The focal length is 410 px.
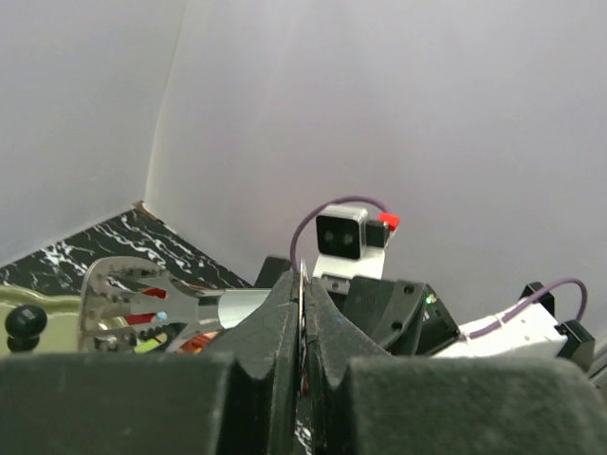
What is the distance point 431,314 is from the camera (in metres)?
0.37

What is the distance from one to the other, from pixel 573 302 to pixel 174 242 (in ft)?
2.72

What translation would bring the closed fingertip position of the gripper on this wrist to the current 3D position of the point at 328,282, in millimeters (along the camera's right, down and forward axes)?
(22, 27, 194)

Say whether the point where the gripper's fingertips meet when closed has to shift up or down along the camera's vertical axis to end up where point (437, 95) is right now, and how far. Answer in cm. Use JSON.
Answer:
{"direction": "up", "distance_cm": 24.1}

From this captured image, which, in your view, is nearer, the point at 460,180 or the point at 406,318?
the point at 406,318

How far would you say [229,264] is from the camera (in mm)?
1010

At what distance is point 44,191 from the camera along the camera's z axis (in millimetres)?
752

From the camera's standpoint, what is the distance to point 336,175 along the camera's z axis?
0.81 m

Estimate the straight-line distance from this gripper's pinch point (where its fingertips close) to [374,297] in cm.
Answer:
17.8

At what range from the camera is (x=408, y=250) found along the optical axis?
812 mm

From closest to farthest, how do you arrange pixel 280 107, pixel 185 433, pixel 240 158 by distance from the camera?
1. pixel 185 433
2. pixel 280 107
3. pixel 240 158

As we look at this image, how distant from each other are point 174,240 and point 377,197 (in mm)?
490

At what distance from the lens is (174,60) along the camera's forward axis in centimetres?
86.3

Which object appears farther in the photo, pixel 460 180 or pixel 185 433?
pixel 460 180

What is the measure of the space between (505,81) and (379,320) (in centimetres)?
52.0

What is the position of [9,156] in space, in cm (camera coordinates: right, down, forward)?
(-47.3, -11.4, 65.9)

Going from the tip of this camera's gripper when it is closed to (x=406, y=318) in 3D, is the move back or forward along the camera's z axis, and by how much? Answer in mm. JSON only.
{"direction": "forward", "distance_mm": 131}

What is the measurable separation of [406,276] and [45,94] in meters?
0.72

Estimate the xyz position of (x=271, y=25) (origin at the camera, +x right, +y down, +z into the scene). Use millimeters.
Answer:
(-58, -372, 755)

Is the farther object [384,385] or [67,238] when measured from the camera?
[67,238]

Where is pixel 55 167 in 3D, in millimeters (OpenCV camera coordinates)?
(-454, -110, 750)

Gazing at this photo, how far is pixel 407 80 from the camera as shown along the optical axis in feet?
2.29

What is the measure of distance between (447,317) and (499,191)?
1.381 ft

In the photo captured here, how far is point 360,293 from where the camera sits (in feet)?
1.05

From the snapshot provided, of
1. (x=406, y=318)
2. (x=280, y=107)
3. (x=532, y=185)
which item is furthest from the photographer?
(x=280, y=107)

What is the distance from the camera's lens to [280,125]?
0.82 meters

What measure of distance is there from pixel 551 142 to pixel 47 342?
0.73 m
